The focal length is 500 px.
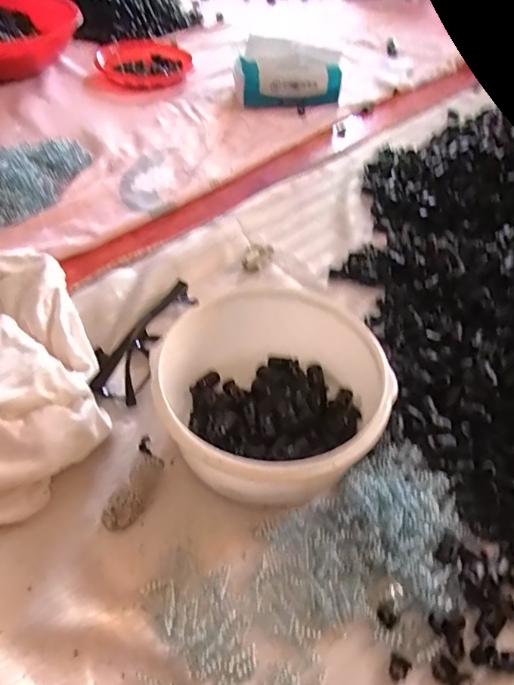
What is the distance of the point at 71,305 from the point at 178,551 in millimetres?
248

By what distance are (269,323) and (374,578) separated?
0.200 metres

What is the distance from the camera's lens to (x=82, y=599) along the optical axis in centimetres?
31.3

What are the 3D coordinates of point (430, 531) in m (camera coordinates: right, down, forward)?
(0.114, 0.124, 0.330)

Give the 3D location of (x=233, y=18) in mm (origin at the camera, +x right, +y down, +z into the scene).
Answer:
(-50, -704, 1089)

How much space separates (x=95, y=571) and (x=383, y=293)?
1.139 feet

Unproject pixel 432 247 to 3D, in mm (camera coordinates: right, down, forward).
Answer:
(178, -96, 507)

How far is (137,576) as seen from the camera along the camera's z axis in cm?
32.2

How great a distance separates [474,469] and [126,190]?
0.492 meters

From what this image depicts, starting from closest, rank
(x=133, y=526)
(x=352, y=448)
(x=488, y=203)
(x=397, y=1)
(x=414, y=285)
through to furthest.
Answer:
(x=352, y=448), (x=133, y=526), (x=414, y=285), (x=488, y=203), (x=397, y=1)

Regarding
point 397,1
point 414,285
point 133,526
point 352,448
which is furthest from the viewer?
point 397,1

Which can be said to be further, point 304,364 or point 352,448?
point 304,364

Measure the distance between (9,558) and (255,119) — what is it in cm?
64.2

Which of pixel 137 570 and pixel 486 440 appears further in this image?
pixel 486 440

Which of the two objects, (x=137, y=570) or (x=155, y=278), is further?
(x=155, y=278)

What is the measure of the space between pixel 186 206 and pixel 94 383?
277mm

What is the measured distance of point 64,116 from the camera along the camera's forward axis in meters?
0.828

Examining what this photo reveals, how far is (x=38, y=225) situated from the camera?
22.38 inches

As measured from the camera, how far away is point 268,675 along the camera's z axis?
0.952 feet

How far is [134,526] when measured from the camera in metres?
0.341

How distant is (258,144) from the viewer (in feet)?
2.264

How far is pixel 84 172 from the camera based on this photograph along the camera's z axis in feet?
2.072

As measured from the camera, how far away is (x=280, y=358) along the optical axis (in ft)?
1.400
